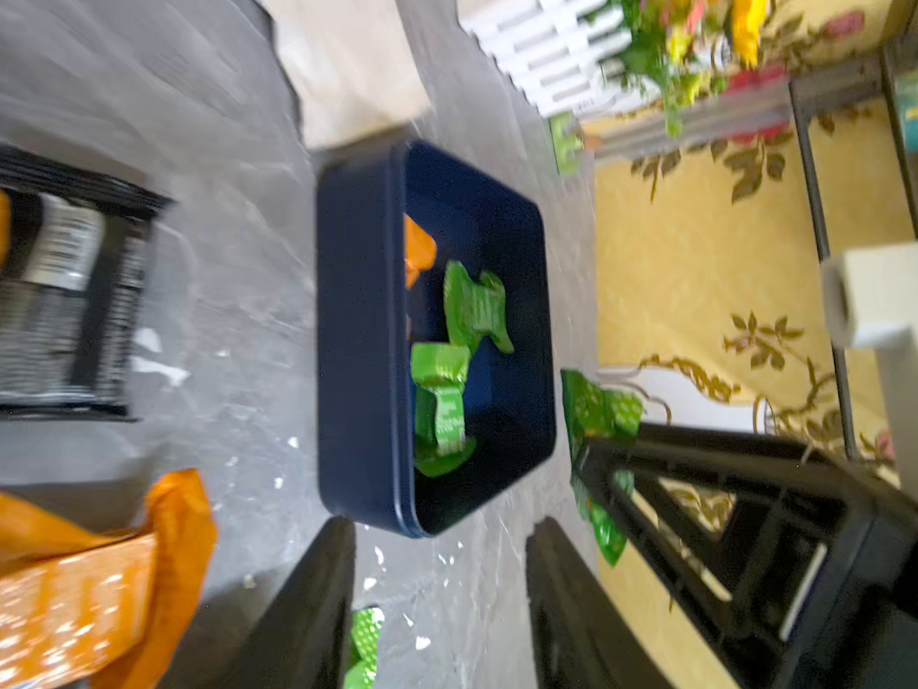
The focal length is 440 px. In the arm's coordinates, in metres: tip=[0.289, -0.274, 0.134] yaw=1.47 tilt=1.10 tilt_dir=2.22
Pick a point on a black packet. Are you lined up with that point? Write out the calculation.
Black packet: at (48, 320)
Where the gripper would land if lowered straight down: (176, 478)
Offset right in the image: about -0.042 m
Offset up in the image: about 0.048 m
Image right, in the arm's axes = (cos(yaw), sin(yaw)) = (cos(1.47), sin(1.47)) = (0.101, 0.995)
Image up, in the arm's axes = (-sin(yaw), cos(yaw)) = (-0.995, 0.101)
Move = offset right * image right + offset up * image up = -0.042 * (0.101, 0.995) + 0.048 * (-0.995, 0.101) = (-0.052, -0.037) m
Target = tip + move = (0.289, -0.274) + (-0.052, -0.037) = (0.237, -0.311) m
Distance to move = sqrt((-0.052)^2 + (-0.037)^2) = 0.064 m
Lined up (within 0.02 m)? 0.064 >= 0.02, so no
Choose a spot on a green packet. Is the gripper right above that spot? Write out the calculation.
Green packet: at (472, 300)
Where the gripper would land if lowered straight down: (176, 478)
Offset right in the image: about 0.200 m
Offset up in the image: about 0.086 m
Image right, in the arm's axes = (cos(yaw), sin(yaw)) = (cos(1.47), sin(1.47)) = (0.101, 0.995)
Image up, in the arm's axes = (-sin(yaw), cos(yaw)) = (-0.995, 0.101)
Move = offset right * image right + offset up * image up = 0.200 * (0.101, 0.995) + 0.086 * (-0.995, 0.101) = (-0.065, 0.208) m
Target = tip + move = (0.289, -0.274) + (-0.065, 0.208) = (0.224, -0.066) m
Distance to move = sqrt((-0.065)^2 + 0.208^2) = 0.218 m
Lined up (within 0.02 m)? 0.218 >= 0.02, so no
